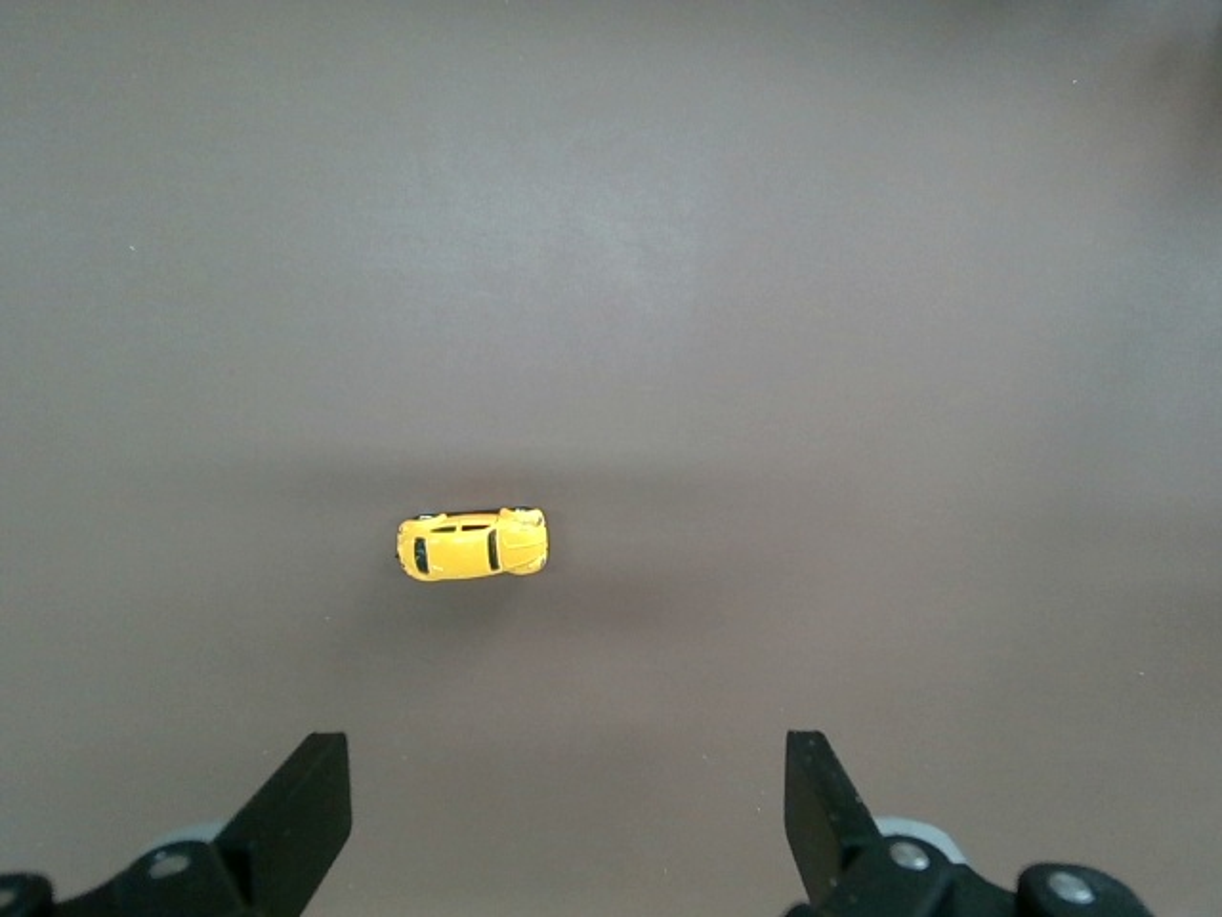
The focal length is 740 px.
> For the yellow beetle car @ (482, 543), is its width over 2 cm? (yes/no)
yes
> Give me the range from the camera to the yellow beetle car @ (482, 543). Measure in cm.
Depth: 51.0 cm.
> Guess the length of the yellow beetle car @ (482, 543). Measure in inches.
Roughly 4.1 in at its longest.
